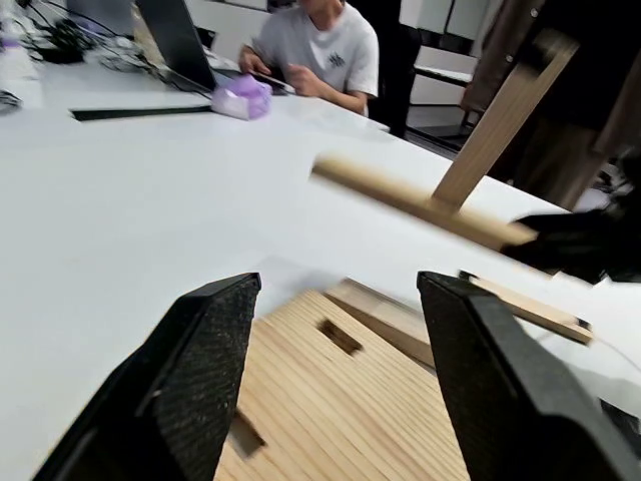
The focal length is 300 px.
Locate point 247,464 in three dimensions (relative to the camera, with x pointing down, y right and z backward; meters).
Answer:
(0.098, -0.038, -0.145)

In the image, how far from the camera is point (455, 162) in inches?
8.12

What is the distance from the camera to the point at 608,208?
0.202 meters

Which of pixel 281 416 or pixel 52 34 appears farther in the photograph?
pixel 52 34

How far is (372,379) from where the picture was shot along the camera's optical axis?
195mm

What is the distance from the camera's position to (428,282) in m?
0.093

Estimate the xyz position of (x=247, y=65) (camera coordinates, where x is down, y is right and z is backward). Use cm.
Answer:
(-63.8, -26.5, -99.9)

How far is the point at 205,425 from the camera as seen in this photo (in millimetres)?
65

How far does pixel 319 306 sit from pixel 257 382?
0.262ft

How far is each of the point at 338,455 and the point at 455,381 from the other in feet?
0.362

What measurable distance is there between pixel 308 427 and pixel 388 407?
0.163 ft

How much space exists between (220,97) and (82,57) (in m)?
0.559

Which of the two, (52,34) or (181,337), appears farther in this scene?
(52,34)

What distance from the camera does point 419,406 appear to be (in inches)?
7.29

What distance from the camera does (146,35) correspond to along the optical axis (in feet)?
2.708

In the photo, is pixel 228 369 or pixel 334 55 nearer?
pixel 228 369

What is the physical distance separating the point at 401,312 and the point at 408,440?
4.06 inches

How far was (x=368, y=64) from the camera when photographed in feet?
3.285

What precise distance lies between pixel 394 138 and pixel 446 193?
676 mm

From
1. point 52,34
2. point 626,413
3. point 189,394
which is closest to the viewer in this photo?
point 189,394

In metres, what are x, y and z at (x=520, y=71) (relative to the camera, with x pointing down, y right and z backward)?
(-0.109, 0.111, -0.176)

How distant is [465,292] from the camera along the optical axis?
0.074 metres

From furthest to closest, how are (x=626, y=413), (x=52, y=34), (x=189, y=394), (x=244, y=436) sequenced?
(x=52, y=34) > (x=626, y=413) > (x=244, y=436) > (x=189, y=394)
